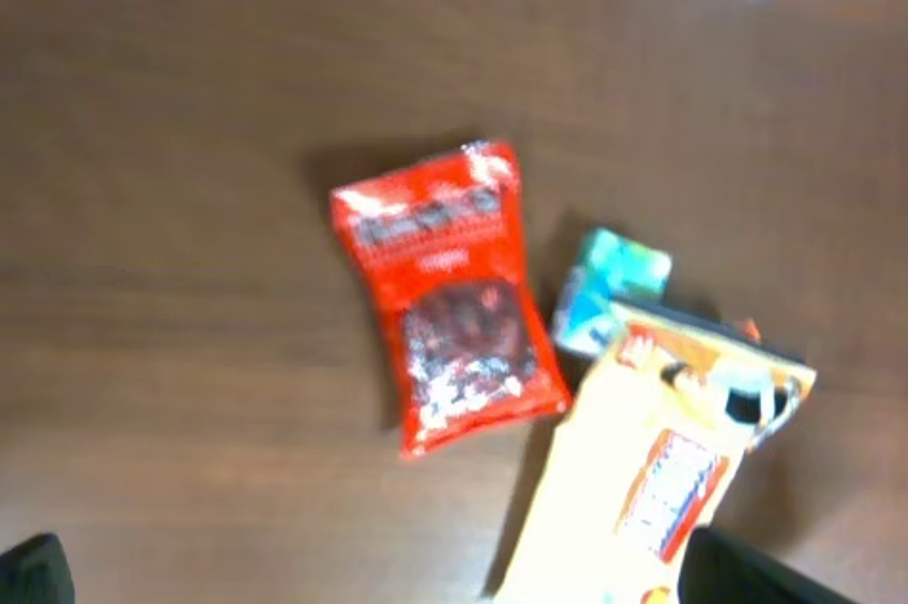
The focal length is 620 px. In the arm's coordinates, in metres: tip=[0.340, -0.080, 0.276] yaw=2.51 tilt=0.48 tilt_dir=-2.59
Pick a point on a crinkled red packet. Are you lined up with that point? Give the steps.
Crinkled red packet: pixel (427, 220)
Where the gripper would land: (285, 394)
Offset right in the picture ≈ 0.077 m
Offset up in the picture ≈ 0.102 m
Picture right, in the arm's axes = (cos(yaw), sin(yaw)) = (cos(2.51), sin(2.51)) = (-0.807, 0.590)
Picture up, in the arm's axes = (-sin(yaw), cos(yaw)) = (-0.590, -0.807)
Move = offset right · picture right + offset up · picture up = 0.077 · (-0.807, 0.590) + 0.102 · (-0.590, -0.807) = (-0.122, -0.037) m
Goal = tip + move = (0.340, -0.080) + (-0.122, -0.037) = (0.218, -0.117) m
Length of the move = √((-0.122)² + (-0.037)²) = 0.127 m
Lined up (within 0.02 m)? 0.127 ≥ 0.02, so no
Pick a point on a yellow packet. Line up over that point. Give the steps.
Yellow packet: pixel (691, 392)
Where the gripper would land: (285, 394)
Offset right in the picture ≈ 0.231 m
Offset up in the picture ≈ 0.006 m
Picture right, in the arm's axes = (cos(yaw), sin(yaw)) = (cos(2.51), sin(2.51)) = (-0.807, 0.590)
Picture up, in the arm's axes = (-sin(yaw), cos(yaw)) = (-0.590, -0.807)
Move = offset right · picture right + offset up · picture up = 0.231 · (-0.807, 0.590) + 0.006 · (-0.590, -0.807) = (-0.190, 0.131) m
Goal = tip + move = (0.340, -0.080) + (-0.190, 0.131) = (0.150, 0.051) m
Length of the move = √((-0.190)² + 0.131²) = 0.231 m
Lined up to begin with (within 0.02 m)? 0.231 ≥ 0.02, so no
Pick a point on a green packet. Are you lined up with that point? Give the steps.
Green packet: pixel (622, 268)
Where the gripper would land: (285, 394)
Offset right in the picture ≈ 0.203 m
Offset up in the picture ≈ 0.079 m
Picture right, in the arm's axes = (cos(yaw), sin(yaw)) = (cos(2.51), sin(2.51)) = (-0.807, 0.590)
Picture up, in the arm's axes = (-sin(yaw), cos(yaw)) = (-0.590, -0.807)
Move = offset right · picture right + offset up · picture up = 0.203 · (-0.807, 0.590) + 0.079 · (-0.590, -0.807) = (-0.210, 0.056) m
Goal = tip + move = (0.340, -0.080) + (-0.210, 0.056) = (0.130, -0.024) m
Length of the move = √((-0.210)² + 0.056²) = 0.217 m
Lined up (within 0.02 m)? 0.217 ≥ 0.02, so no
